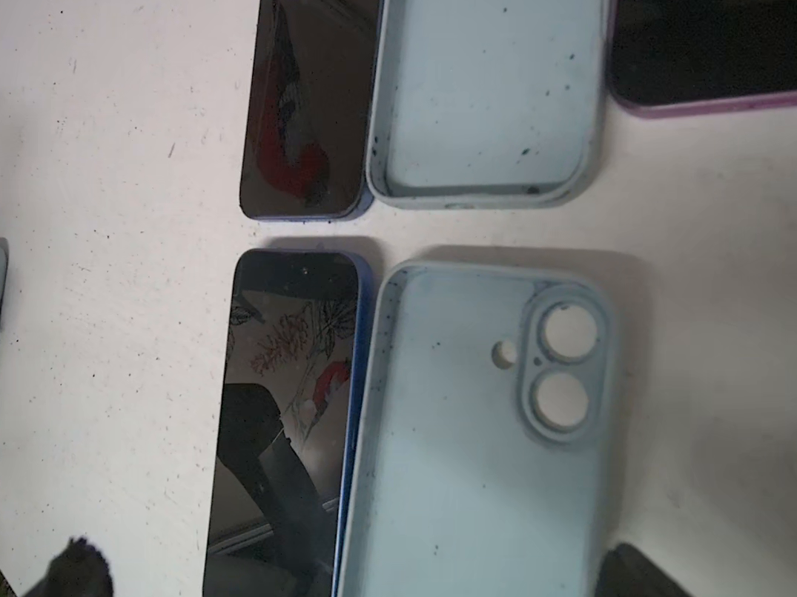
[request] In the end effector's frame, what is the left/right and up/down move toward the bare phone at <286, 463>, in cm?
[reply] The in-plane displacement from the gripper axis to the bare phone at <286, 463> amounts to 2.4 centimetres left and 5.4 centimetres down.
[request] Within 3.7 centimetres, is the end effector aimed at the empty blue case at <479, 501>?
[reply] no
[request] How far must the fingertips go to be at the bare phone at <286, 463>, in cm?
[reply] It measures 9.8 centimetres.
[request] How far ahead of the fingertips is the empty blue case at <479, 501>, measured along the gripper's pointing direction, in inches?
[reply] Something like 1.7 inches.
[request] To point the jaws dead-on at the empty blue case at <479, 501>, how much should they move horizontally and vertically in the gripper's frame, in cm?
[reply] It's 3.8 centimetres right and 3.4 centimetres down in the gripper's frame.
